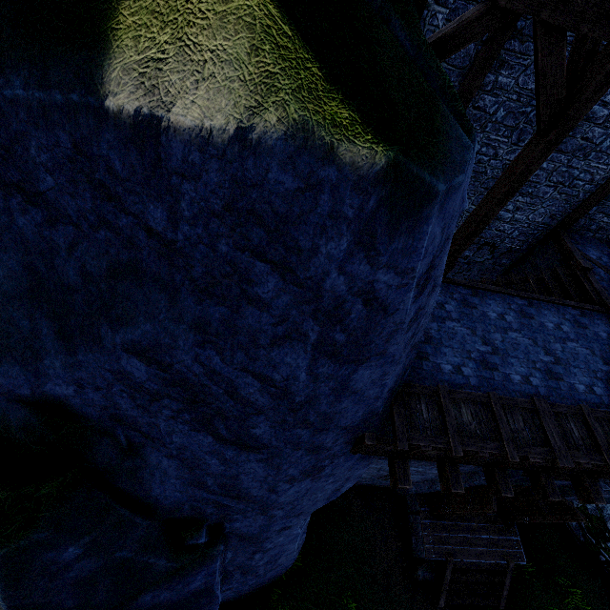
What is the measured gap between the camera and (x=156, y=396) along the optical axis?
11.8 ft

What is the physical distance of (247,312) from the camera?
9.99 feet

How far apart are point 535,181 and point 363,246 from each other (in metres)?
8.82

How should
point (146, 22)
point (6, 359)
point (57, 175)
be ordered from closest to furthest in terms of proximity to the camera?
1. point (146, 22)
2. point (57, 175)
3. point (6, 359)

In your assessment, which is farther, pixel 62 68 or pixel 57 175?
pixel 57 175

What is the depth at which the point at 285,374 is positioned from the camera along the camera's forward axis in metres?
3.46

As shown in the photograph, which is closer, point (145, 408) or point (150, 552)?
point (145, 408)

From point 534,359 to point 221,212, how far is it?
6.99m

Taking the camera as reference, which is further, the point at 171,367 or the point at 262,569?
the point at 262,569

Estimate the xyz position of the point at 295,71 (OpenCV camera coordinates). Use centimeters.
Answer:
(-7, -173, 225)

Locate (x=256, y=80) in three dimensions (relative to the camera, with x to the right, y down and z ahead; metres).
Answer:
(-0.35, -1.62, 2.20)

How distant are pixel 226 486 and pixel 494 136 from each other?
9665 millimetres

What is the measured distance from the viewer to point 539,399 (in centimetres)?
574

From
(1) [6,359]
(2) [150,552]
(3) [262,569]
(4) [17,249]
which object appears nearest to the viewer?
(4) [17,249]

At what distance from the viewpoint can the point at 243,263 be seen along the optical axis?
274 cm

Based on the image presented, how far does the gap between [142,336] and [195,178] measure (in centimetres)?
173

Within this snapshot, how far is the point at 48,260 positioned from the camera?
2.98 m

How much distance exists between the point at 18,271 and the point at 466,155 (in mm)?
4676

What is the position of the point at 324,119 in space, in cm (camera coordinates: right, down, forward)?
(14, -137, 226)

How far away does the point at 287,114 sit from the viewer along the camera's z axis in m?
2.20

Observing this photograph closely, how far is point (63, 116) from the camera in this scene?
2344mm

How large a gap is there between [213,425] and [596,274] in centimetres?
1098

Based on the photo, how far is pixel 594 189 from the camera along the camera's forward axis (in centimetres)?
866
